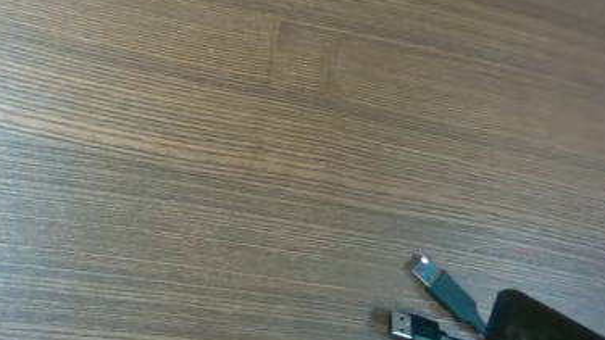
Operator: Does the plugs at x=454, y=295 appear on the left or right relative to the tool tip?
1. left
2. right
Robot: 2.
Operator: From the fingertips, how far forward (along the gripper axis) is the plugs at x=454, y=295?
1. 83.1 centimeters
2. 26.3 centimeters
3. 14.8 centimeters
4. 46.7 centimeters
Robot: 3.
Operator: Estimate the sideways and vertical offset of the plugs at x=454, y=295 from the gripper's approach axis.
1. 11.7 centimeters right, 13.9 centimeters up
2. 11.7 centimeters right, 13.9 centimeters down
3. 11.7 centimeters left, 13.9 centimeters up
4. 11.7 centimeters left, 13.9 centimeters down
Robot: 2.
